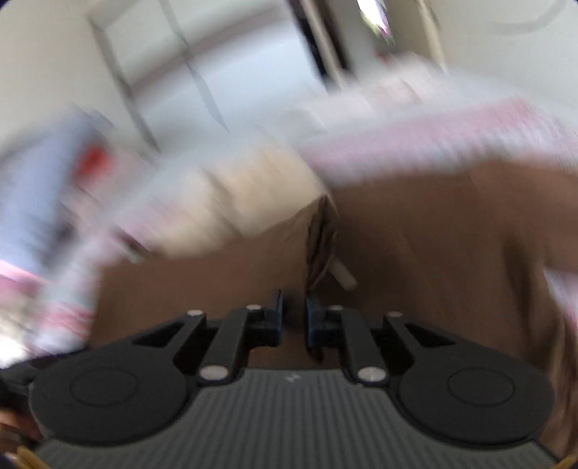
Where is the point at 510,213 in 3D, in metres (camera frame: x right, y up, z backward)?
(0.169, 0.016, -0.157)

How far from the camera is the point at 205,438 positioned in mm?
36

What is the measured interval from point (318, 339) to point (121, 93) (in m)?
2.598

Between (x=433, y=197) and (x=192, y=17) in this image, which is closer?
(x=433, y=197)

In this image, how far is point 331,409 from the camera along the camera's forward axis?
0.151ft

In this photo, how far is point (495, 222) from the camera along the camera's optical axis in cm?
16.1

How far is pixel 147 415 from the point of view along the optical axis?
3.8 cm

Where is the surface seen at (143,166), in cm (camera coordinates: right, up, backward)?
(-73.1, 33.7, -114.7)

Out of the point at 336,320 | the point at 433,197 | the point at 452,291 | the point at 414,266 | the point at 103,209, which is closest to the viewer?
the point at 336,320

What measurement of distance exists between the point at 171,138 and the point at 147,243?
2.094 meters

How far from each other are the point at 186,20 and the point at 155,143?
1.122m

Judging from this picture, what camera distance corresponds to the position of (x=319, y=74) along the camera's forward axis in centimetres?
171.2

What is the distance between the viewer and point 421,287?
0.162 m

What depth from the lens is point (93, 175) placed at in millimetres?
910

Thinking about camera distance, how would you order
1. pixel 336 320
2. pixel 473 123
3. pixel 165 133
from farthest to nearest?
pixel 165 133 → pixel 473 123 → pixel 336 320

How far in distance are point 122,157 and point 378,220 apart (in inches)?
49.60

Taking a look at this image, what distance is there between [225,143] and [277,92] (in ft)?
4.119

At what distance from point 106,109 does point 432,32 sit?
2.510 meters

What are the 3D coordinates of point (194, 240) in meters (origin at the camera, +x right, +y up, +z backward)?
(-0.119, -0.007, -0.315)

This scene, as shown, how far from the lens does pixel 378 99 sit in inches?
23.38

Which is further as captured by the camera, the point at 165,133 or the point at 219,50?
the point at 165,133

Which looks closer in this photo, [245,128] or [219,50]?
[245,128]

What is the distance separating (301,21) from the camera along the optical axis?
1475mm
